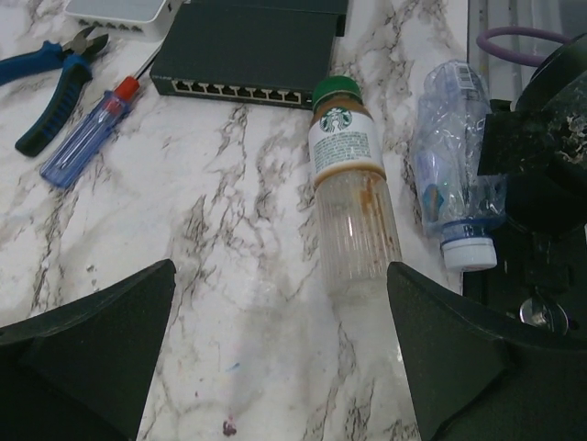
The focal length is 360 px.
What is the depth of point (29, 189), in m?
0.303
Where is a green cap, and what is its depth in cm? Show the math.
Location: (331, 86)
Opposite edges: (313, 95), (358, 87)
Apparent size = sqrt((358 - 313)^2 + (95 - 87)^2) = 46 px
Physical size: about 3.6 cm
Depth = focal length * physical size / apparent size = 360 * 3.6 / 46 = 28.2 cm
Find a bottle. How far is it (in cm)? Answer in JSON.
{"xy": [359, 243], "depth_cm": 22.1}
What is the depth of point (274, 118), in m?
0.326
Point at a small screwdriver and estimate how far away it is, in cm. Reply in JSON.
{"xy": [61, 170], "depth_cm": 29.1}
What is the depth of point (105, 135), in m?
0.315
